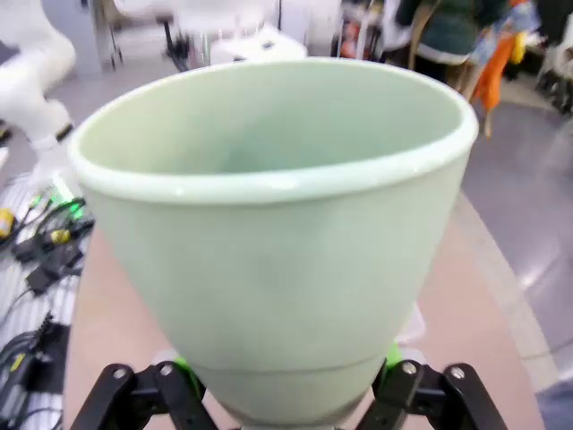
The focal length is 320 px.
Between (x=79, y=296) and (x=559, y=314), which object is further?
(x=559, y=314)

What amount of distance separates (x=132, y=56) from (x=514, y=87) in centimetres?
515.7

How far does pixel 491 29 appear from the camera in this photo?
55.46 inches

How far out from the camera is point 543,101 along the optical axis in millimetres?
3417

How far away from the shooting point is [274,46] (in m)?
0.27

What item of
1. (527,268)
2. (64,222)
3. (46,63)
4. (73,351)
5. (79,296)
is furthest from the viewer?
(527,268)

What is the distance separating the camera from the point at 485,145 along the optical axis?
2326 millimetres

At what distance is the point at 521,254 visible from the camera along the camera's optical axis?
1556 millimetres

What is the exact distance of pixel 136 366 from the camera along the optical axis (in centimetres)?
32.8

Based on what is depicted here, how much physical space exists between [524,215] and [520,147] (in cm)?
105.2

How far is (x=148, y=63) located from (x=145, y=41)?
33.1 centimetres

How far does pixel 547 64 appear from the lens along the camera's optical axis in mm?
3296

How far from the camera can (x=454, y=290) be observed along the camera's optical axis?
0.41 m

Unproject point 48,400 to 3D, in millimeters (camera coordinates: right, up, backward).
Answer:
(-408, -299, -387)

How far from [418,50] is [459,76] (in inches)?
20.69

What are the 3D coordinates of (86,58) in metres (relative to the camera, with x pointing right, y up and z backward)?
(-2.282, 1.901, -2.840)

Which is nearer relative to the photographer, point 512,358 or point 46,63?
point 512,358
